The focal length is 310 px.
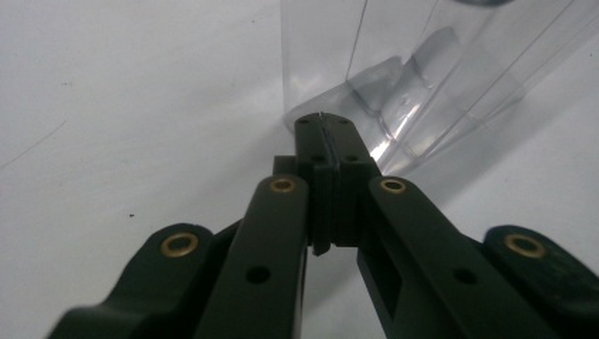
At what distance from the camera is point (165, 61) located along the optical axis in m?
0.169

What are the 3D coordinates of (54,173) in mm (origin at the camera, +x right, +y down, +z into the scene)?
(-111, 1, 138)

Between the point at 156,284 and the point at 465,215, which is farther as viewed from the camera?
the point at 465,215

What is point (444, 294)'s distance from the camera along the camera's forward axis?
5.0cm

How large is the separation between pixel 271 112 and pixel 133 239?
0.281 ft

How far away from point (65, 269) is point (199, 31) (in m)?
0.139

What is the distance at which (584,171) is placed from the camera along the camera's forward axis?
5.88 inches

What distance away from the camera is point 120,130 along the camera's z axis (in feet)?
0.489

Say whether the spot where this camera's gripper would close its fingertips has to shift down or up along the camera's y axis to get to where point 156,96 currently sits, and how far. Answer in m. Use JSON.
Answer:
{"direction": "up", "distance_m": 0.033}

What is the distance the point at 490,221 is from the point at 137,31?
21.2 centimetres

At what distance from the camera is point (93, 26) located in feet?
0.584

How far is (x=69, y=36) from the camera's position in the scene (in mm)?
174

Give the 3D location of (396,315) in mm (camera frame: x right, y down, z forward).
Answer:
(21, 32, 67)

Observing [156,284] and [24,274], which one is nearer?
[156,284]

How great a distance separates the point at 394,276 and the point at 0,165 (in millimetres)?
174

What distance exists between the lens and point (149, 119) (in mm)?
153

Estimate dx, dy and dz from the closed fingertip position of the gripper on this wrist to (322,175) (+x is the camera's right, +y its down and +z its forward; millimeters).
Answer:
(2, 6, -20)

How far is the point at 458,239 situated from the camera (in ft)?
0.206

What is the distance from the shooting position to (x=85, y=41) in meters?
0.173

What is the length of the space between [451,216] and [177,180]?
125 mm

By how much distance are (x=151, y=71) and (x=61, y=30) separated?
0.064 m

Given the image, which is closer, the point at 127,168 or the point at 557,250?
the point at 557,250

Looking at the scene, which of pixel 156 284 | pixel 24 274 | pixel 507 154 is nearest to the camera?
pixel 156 284

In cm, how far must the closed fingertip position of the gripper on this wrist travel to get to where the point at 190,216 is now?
6.3

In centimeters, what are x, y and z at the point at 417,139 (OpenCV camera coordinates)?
(5.9, -1.5, 15.4)

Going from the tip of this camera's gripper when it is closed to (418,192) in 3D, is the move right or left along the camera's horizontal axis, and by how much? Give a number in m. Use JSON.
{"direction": "right", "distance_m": 0.026}

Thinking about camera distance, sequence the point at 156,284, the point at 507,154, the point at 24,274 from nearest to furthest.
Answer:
1. the point at 156,284
2. the point at 24,274
3. the point at 507,154
